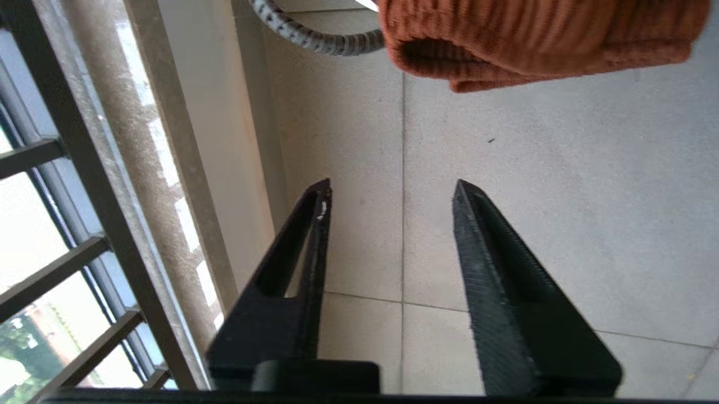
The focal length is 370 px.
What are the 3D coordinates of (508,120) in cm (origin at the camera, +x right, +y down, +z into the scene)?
(23.5, -14.1, 59.4)

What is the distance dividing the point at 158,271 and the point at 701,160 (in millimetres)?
803

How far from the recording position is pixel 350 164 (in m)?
0.70

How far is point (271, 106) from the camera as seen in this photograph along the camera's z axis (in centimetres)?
63.2

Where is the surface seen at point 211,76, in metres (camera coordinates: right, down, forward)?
(-0.190, -0.165, 0.457)

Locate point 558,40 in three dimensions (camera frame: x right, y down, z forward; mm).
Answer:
(83, -72, 156)

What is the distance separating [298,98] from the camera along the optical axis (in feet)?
2.18

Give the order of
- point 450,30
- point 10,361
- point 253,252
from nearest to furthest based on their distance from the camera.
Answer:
point 450,30, point 10,361, point 253,252

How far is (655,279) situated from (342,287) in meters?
0.61

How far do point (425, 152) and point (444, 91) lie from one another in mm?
109

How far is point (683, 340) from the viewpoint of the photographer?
699 millimetres

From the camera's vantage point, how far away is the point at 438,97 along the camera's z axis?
23.90 inches

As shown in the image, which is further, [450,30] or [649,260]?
[649,260]

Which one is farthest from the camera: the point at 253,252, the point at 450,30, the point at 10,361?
the point at 253,252

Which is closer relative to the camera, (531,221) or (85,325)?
(85,325)

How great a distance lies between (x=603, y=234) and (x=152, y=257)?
719 millimetres

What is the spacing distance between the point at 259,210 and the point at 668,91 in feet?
2.07

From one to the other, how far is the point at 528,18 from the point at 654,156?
0.56 meters

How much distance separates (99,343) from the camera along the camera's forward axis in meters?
0.47

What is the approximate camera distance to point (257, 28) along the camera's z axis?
0.56 meters

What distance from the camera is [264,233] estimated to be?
61.8 centimetres

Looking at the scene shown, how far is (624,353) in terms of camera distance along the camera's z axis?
2.439 feet

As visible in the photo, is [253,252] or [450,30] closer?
[450,30]
